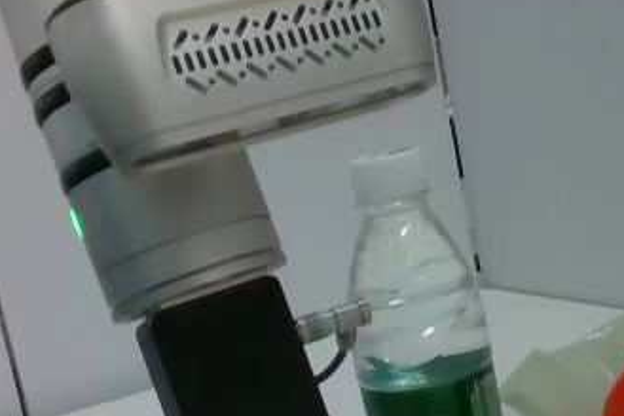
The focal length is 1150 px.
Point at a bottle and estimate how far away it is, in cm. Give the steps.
Pixel: (422, 363)
Edges: (355, 371), (489, 347)
Size in the image = √((489 - 355)² + (371 - 347)²) = 136 px
Actual size ≈ 5.9 cm
Distance = focal length × actual size / size in the image = 1150 × 5.9 / 136 = 49.9 cm
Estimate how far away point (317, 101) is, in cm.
29.1
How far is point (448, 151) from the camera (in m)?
1.04
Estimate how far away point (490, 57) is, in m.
0.97
